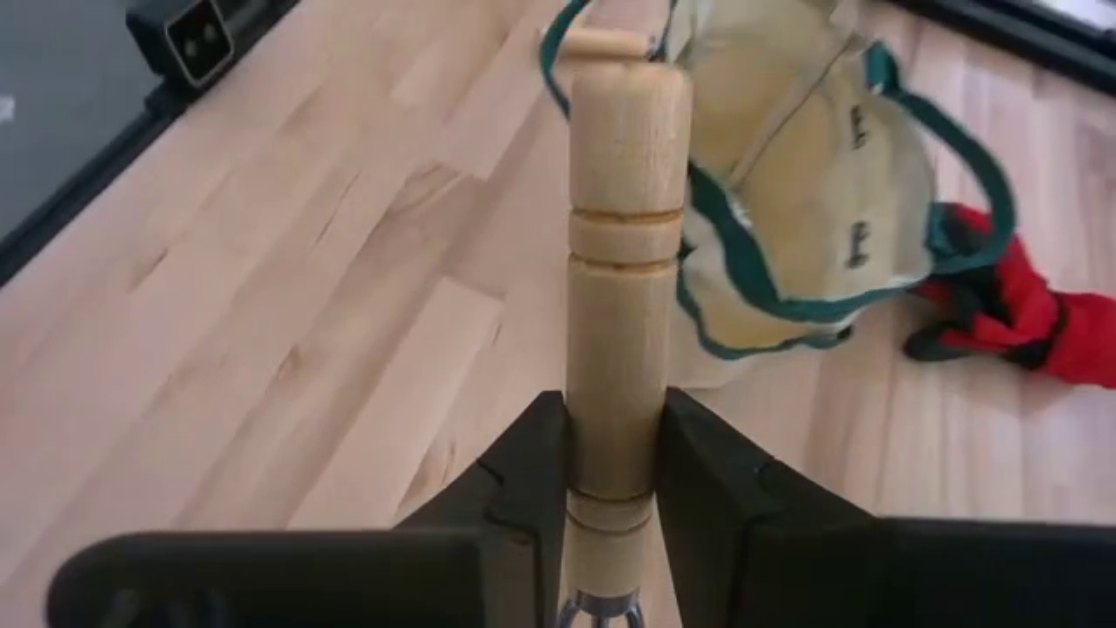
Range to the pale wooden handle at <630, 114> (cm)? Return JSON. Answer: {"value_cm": 7.8}
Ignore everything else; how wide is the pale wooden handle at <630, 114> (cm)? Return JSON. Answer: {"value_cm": 1.6}
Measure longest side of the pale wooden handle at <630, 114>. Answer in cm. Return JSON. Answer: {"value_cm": 8.9}
